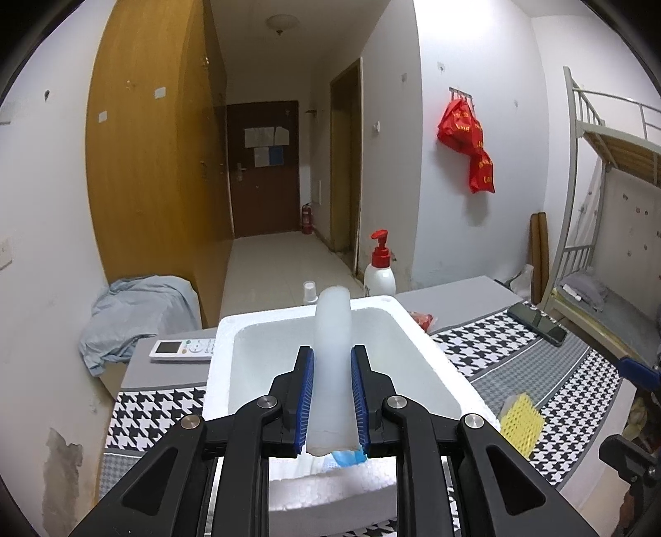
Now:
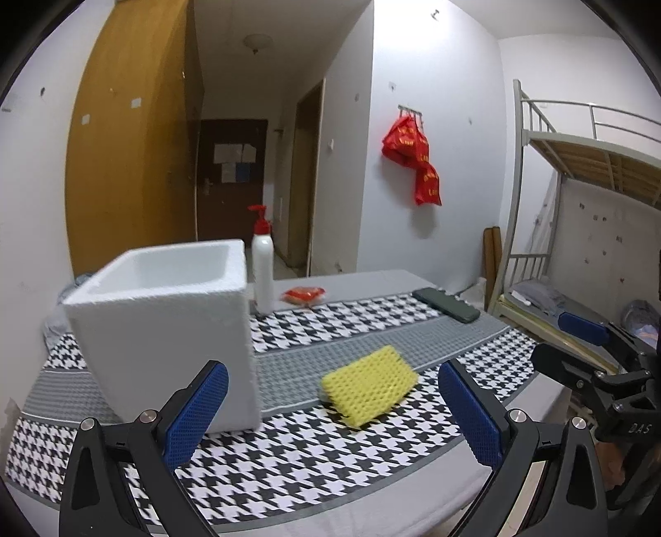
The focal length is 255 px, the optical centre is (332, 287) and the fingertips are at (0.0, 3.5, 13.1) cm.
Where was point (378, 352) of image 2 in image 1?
[517, 404]
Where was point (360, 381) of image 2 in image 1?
[511, 438]
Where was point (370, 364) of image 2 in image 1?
[515, 417]
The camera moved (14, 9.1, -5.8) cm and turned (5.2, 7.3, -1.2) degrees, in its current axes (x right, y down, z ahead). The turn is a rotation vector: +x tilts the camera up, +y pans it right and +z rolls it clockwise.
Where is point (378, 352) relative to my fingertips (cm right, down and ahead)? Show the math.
Match in image 1: (517, 404)
Lens distortion: too large to triangulate
Depth ≈ 29.9 cm
Right of the camera ≈ 5.5 cm
Down from the camera ≈ 7.9 cm
Offset = (right, down, depth) - fingertips = (5.5, 7.9, 29.9) - (0.0, 3.5, 13.1) = (5.5, 4.4, 16.8) cm
Between the fingers? no
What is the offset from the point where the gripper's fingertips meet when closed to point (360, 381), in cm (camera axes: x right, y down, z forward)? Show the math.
Match in image 1: (511, 438)
Lens distortion: too large to triangulate
Depth ≈ 26.0 cm
Right of the camera ≈ 3.0 cm
Down from the camera ≈ 10.1 cm
Offset = (right, down, depth) - fingertips = (3.0, 10.1, 26.0) - (0.0, 3.5, 13.1) = (3.0, 6.6, 12.9) cm
Between the fingers? no
